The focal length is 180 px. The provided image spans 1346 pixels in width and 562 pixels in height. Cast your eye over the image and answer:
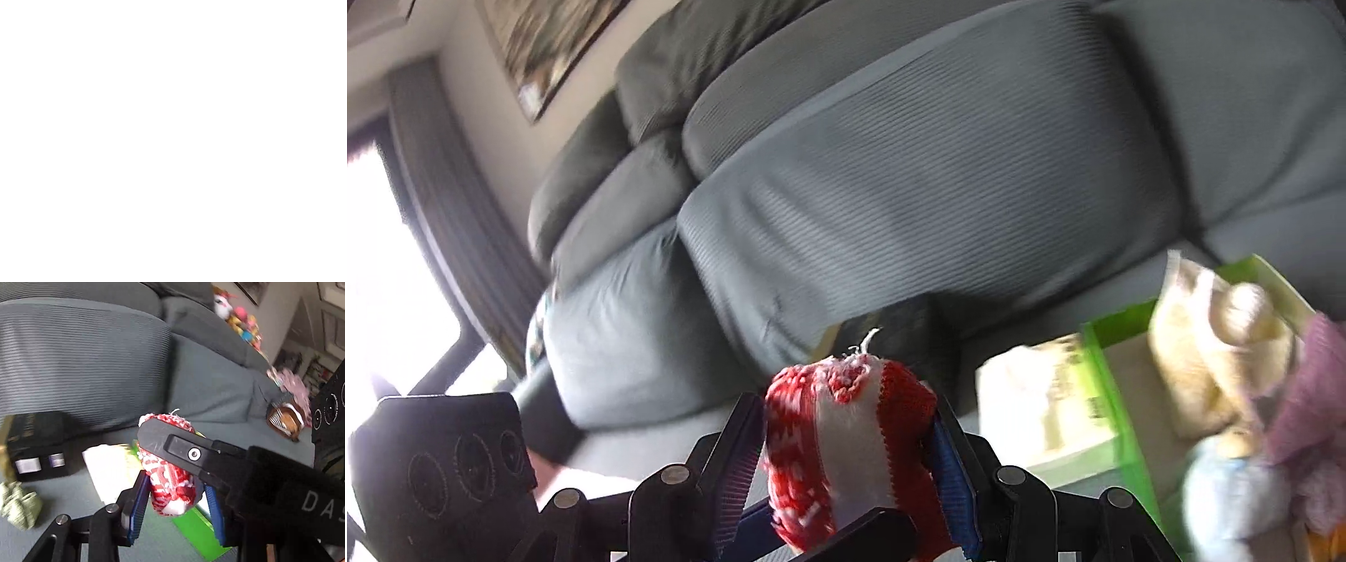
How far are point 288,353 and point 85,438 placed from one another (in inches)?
198.38

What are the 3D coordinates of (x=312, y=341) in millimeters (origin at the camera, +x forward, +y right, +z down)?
(3009, 3495, -2122)

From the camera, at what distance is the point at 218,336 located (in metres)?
0.81

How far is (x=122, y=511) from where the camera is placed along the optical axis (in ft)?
0.24

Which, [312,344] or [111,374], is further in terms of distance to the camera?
[312,344]

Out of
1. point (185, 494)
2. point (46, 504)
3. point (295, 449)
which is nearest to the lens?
point (185, 494)

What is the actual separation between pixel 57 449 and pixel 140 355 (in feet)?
1.01

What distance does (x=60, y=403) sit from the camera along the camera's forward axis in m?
0.33

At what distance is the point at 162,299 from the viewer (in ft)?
2.02

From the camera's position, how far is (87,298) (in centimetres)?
37.2

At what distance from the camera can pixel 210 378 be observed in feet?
2.30

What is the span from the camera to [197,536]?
228mm

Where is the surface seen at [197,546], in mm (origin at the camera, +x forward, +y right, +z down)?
(230, 39, 203)

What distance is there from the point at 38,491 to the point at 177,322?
713 millimetres

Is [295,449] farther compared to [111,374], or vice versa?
[295,449]

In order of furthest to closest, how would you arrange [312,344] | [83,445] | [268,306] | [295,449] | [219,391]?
[312,344] > [268,306] > [295,449] > [219,391] > [83,445]

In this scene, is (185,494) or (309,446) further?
(309,446)

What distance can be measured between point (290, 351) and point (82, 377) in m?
5.03

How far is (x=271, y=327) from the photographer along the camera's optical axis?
1.43 metres

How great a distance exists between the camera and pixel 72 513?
0.22 meters

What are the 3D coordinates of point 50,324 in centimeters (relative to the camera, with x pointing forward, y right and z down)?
(26.9, -27.0, -21.8)

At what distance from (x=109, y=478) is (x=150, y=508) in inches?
3.72

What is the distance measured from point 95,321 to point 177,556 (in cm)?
50.9
